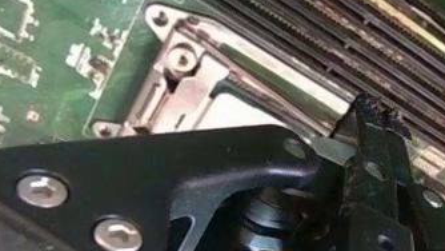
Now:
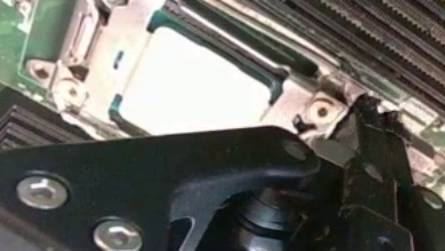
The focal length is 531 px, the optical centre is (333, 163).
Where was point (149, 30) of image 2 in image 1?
[211, 96]
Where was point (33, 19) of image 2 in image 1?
[105, 87]
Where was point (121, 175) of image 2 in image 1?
on the gripper
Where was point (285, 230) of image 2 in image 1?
on the gripper
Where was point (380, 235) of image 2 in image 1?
on the gripper
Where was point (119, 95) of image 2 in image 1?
hidden
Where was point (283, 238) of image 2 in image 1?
on the gripper
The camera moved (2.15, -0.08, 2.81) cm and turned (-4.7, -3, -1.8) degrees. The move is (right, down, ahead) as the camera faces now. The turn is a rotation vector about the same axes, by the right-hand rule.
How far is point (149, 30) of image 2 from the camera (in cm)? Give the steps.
In image 1: (211, 96)
Lens distortion: small
Corrected for the turn = (211, 96) rotated by (4.7, 3, 1.8) degrees = (241, 49)
Shift in x = 241 - 149 = 92 px
Pixels from centre = 241 - 333 = -92 px
Depth = (focal length * move right - pixels from centre * move ahead) / shift = (531 * 2.15 - (-92) * 2.81) / 92 = (1141.65 - (-258.52)) / 92 = 1400.17 / 92 = 15.2 cm
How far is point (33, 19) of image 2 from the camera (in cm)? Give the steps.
In image 1: (105, 87)
Lens distortion: small
Corrected for the turn = (105, 87) rotated by (4.7, 3, 1.8) degrees = (137, 37)
Shift in x = 137 - 33 = 104 px
Pixels from centre = 137 - 333 = -196 px
Depth = (focal length * move right - pixels from centre * move ahead) / shift = (531 * 2.15 - (-196) * 2.81) / 104 = (1141.65 - (-550.76)) / 104 = 1692.41 / 104 = 16.3 cm
